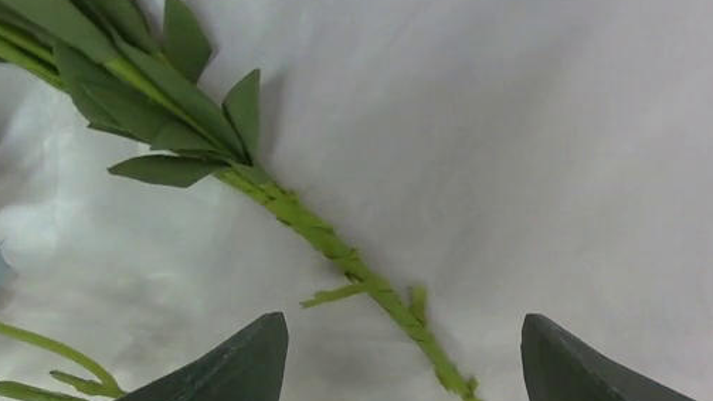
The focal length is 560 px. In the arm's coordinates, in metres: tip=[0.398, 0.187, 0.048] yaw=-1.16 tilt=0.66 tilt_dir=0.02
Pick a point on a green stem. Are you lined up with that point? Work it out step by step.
Green stem: pixel (23, 335)
Going straight down, the gripper lands at: (376, 294)
Error right in the picture ≈ -0.099 m
Error up in the picture ≈ -0.002 m
Picture right, in the arm's axes = (cos(yaw), sin(yaw)) = (cos(-1.16), sin(-1.16)) = (0.399, -0.917)
Picture up, in the arm's axes = (-sin(yaw), cos(yaw)) = (0.917, 0.399)
Move = error right · picture right + error up · picture up = -0.099 · (0.399, -0.917) + (-0.002) · (0.917, 0.399) = (-0.041, 0.090) m
Target = tip + move = (0.398, 0.187) + (-0.041, 0.090) = (0.357, 0.277) m
Distance to move = √((-0.041)² + 0.090²) = 0.099 m
Lined up (within 0.02 m)? 0.099 ≥ 0.02, so no
